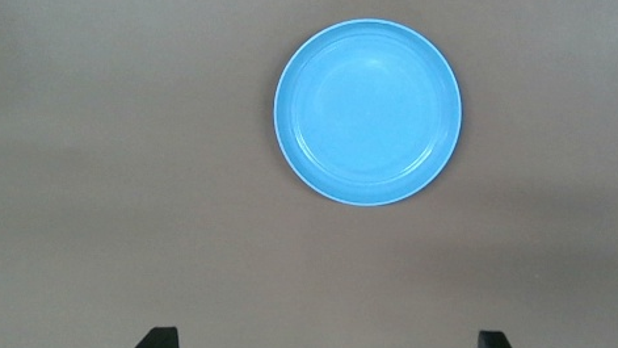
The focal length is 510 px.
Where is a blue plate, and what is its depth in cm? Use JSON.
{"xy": [368, 109], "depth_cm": 55.5}
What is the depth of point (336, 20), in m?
0.543
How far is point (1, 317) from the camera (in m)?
0.602
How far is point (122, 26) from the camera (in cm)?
54.1
